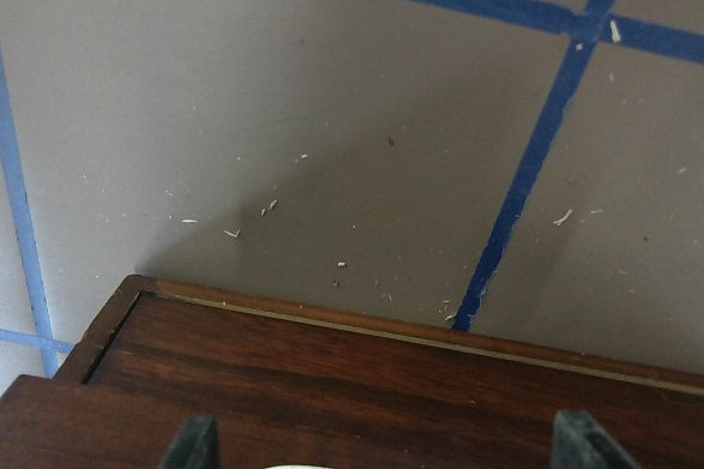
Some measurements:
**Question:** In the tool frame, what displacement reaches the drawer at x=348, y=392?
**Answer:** 0.5 inches to the left, 1.4 inches down, 4.0 inches forward

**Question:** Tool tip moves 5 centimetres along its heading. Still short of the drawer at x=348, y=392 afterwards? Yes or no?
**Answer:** Yes

